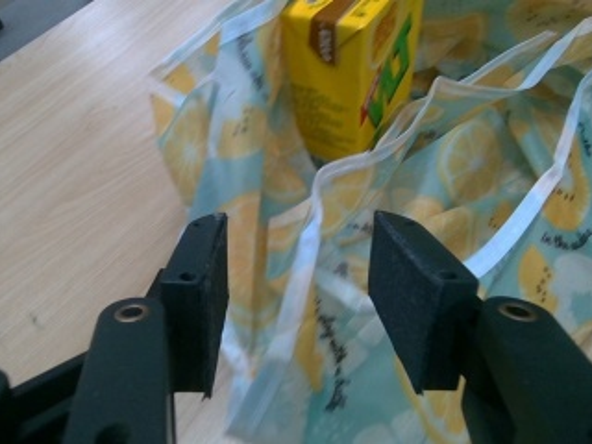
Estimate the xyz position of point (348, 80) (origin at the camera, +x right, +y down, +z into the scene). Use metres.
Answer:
(0.023, -0.064, 0.184)

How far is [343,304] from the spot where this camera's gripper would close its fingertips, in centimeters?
8.4

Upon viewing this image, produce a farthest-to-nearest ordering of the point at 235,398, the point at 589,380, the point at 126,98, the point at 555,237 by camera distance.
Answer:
the point at 126,98
the point at 555,237
the point at 235,398
the point at 589,380

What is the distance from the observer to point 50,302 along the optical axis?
0.228 metres

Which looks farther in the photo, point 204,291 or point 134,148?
point 134,148

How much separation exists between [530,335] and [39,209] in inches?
11.91

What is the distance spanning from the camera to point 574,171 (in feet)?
0.718

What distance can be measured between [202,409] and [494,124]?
0.215 m

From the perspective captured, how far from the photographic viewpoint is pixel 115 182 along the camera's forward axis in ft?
0.912

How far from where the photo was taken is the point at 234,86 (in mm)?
183

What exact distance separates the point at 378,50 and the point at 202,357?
0.521 ft

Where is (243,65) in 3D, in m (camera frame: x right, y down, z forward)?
(-0.024, -0.071, 0.181)

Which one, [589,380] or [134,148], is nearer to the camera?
[589,380]

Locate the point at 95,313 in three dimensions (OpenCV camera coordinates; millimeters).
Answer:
(-116, 53, 221)

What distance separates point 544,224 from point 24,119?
0.396m

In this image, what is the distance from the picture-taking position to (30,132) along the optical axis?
1.061ft

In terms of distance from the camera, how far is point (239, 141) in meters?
0.185

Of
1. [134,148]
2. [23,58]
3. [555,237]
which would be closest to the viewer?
[555,237]

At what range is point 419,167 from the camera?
227 mm

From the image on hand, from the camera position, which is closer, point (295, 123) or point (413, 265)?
point (413, 265)

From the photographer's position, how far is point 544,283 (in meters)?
0.202

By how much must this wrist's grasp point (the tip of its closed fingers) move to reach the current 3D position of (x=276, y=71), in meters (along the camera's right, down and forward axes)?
(-0.009, -0.079, 0.076)

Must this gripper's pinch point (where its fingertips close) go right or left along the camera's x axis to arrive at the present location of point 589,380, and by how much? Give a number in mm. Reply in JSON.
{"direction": "right", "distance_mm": 39}

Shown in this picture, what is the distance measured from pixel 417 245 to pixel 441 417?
122 millimetres

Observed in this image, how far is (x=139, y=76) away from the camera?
1.140 ft

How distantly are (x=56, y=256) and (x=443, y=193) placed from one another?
23.8 cm

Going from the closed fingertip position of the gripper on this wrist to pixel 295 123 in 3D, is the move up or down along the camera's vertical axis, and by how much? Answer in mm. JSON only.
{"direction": "up", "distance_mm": 62}
